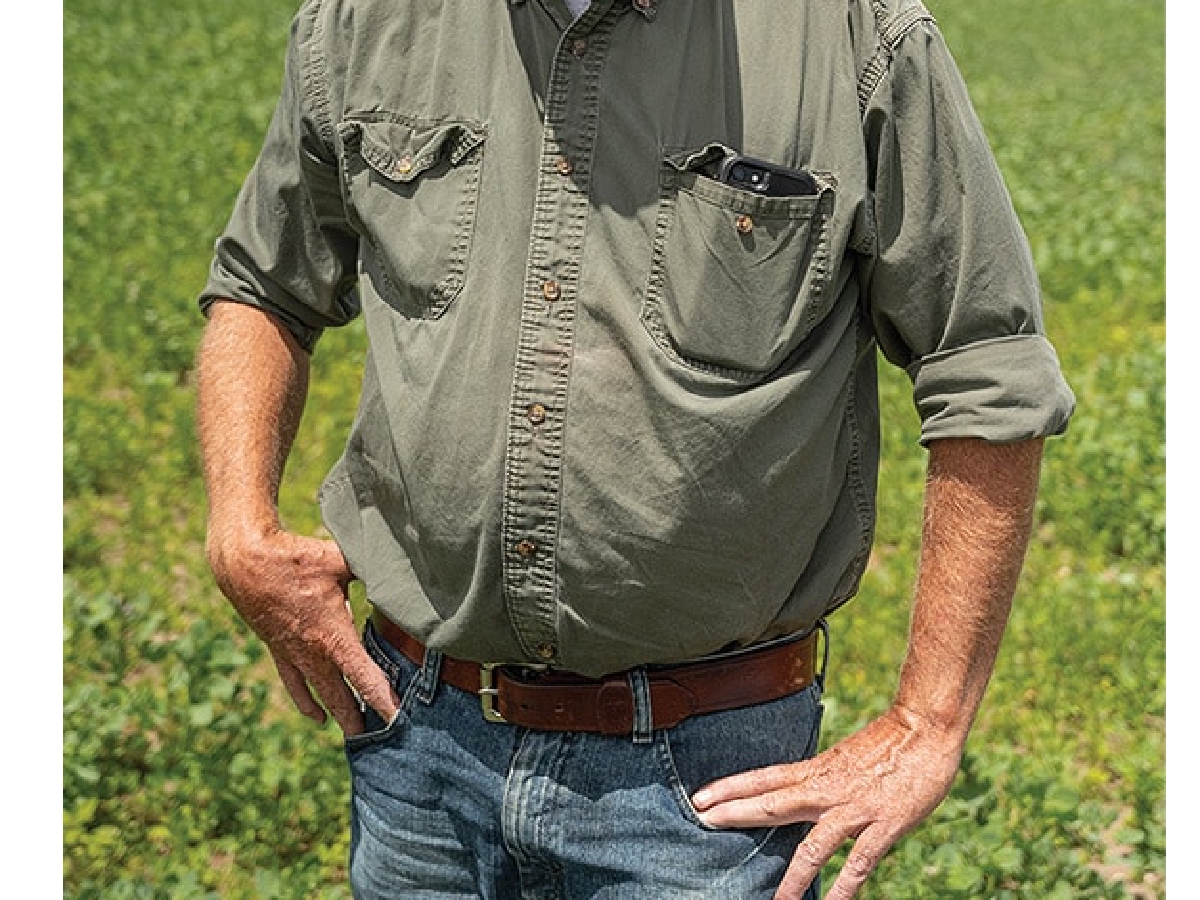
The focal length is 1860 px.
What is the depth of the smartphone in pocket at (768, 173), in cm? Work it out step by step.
Endpoints: (722, 166), (818, 193)
Actual size: about 10.8 cm
Apparent size = sqrt((818 - 722)^2 + (193 - 166)^2) = 100 px
Depth = focal length * actual size / apparent size = 1860 * 10.8 / 100 = 200.9 cm
